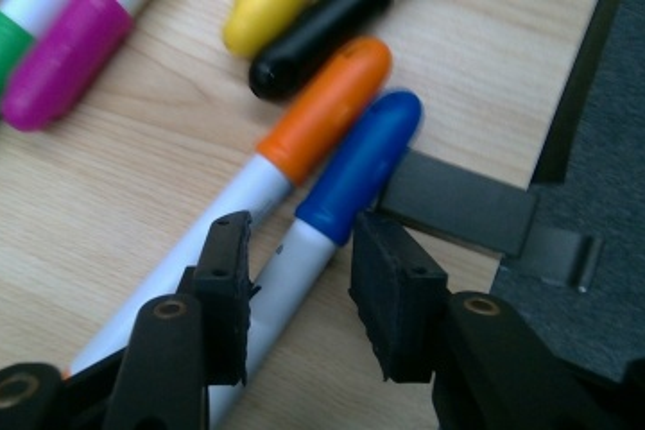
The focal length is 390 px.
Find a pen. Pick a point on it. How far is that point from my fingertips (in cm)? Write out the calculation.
Where the fingertips would meet: at (298, 237), depth ~ 11.2 cm
Pen: at (352, 181), depth ~ 10.9 cm
Ahead = object depth - fingertip depth = 10.9 - 11.2 = -0.3 cm
Right of the fingertips ~ 1.5 cm
Down from the fingertips ~ -1.6 cm
Total distance = sqrt(ahead**2 + right**2 + down**2) = sqrt((-0.3)**2 + 1.5**2 + (-1.6)**2) = 2.2 cm
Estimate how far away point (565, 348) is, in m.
0.724
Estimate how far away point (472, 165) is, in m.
0.120
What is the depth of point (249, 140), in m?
0.123
